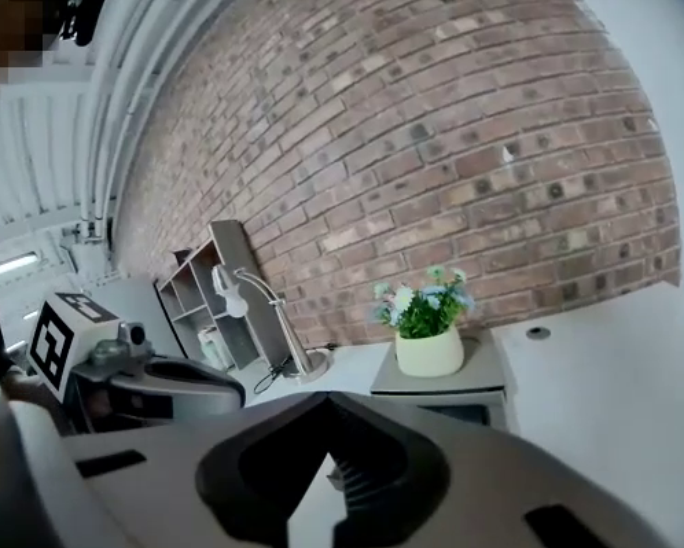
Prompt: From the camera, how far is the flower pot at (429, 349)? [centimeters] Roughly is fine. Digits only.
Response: 33

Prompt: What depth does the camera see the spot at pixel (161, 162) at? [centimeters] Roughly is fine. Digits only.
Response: 97

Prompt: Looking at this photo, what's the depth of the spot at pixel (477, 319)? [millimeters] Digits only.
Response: 497

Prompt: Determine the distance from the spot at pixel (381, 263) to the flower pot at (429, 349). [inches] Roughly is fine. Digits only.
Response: 12

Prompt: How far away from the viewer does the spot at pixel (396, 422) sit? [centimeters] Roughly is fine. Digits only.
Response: 6

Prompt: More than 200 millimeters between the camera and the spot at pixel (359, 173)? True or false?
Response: True.

